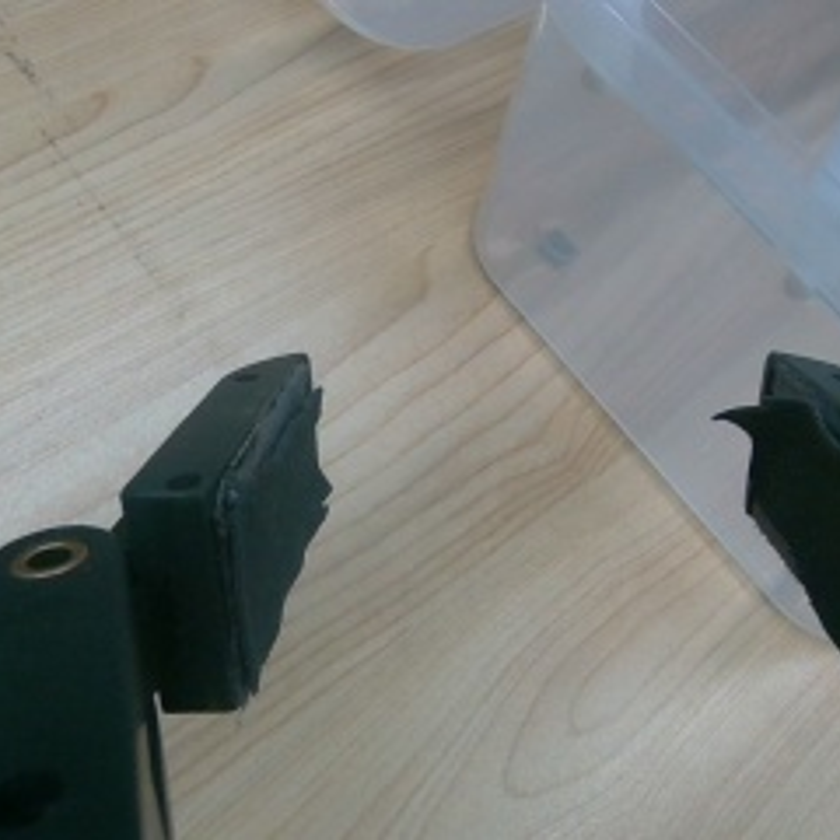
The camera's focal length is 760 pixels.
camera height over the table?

approximately 190 millimetres

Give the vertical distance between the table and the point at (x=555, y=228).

approximately 38 millimetres

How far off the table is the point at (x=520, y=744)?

approximately 0 millimetres

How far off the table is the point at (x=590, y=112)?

approximately 72 millimetres

